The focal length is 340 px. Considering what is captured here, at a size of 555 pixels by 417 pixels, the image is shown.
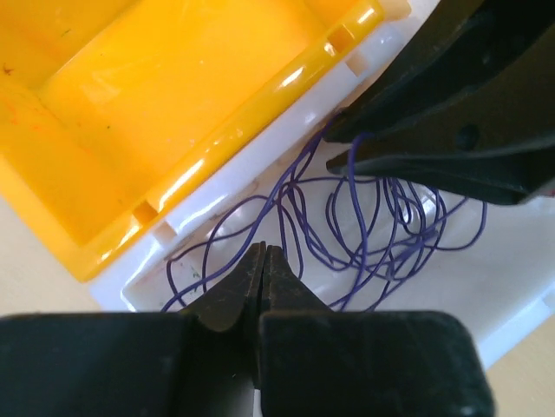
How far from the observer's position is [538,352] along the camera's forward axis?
0.677 ft

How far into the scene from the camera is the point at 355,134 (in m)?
0.143

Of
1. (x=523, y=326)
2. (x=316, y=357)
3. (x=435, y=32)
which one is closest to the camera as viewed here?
(x=316, y=357)

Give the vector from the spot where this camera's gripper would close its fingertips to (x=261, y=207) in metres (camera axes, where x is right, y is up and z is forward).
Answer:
(-0.004, 0.020, 0.041)

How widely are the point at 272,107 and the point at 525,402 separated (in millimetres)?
238

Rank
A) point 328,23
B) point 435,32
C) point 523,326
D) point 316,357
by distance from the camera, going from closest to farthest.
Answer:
point 316,357 < point 435,32 < point 523,326 < point 328,23

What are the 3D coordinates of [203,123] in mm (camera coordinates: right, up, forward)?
(-42, 49, 187)

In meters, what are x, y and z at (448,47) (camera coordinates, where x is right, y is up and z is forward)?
(0.049, 0.048, 0.097)

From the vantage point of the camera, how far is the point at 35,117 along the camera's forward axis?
0.531 ft

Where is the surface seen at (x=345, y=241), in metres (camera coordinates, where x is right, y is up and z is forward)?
(0.037, -0.016, 0.194)

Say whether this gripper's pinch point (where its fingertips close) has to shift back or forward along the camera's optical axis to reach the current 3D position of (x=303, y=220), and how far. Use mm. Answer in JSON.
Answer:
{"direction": "forward", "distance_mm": 40}

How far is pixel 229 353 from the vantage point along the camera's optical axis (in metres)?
0.048

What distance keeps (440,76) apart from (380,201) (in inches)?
3.70

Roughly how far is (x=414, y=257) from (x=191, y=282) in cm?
12.9

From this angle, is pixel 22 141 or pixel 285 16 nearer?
pixel 22 141

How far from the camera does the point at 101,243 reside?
114 millimetres

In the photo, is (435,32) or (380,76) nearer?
(435,32)

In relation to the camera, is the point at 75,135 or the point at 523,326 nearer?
the point at 523,326

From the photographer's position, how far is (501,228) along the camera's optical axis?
195 millimetres

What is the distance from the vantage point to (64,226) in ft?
0.377

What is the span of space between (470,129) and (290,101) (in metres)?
0.054

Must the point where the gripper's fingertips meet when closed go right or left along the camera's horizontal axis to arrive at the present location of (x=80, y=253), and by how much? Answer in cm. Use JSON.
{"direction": "left", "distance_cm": 6.2}

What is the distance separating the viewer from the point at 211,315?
0.074 meters

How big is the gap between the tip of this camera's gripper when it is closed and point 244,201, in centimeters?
4.8

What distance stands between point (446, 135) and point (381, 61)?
0.129ft

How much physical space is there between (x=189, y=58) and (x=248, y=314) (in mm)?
159

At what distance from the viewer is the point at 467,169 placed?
11.0 centimetres
